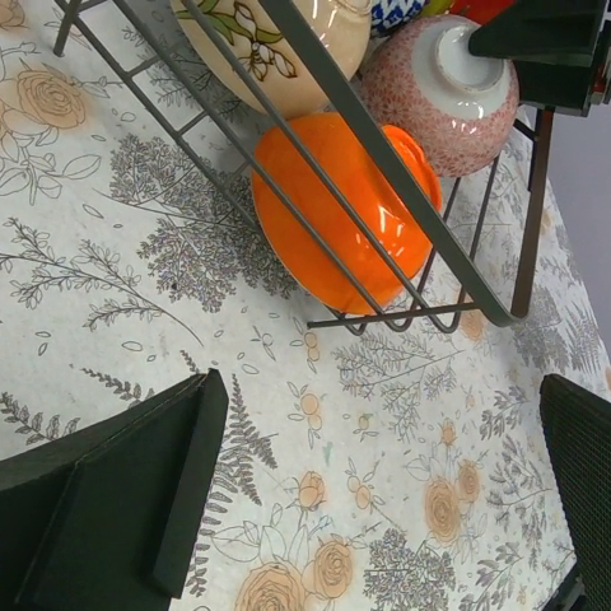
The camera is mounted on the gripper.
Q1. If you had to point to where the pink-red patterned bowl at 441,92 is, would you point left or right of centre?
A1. right

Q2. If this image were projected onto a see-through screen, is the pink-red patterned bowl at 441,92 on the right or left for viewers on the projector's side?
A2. right

